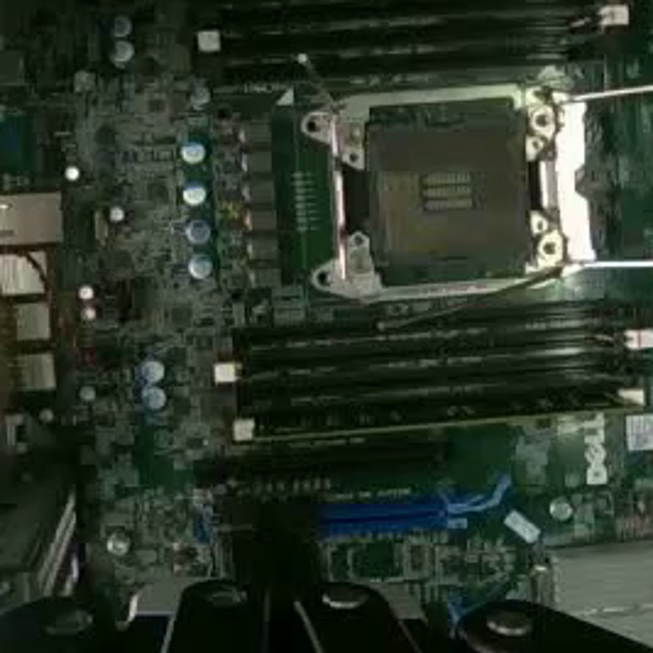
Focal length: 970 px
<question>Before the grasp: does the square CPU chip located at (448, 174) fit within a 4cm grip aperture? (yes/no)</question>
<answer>no</answer>
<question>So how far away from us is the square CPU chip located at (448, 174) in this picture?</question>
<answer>35.0cm</answer>
